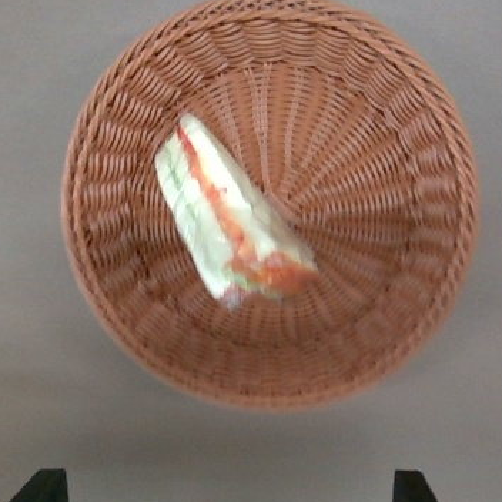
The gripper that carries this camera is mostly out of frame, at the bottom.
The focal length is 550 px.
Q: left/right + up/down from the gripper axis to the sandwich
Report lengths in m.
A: 0.014 to the left; 0.067 up
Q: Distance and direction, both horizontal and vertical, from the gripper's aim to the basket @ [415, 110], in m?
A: 0.109 to the right; 0.145 up
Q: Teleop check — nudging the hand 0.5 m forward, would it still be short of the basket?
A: No.
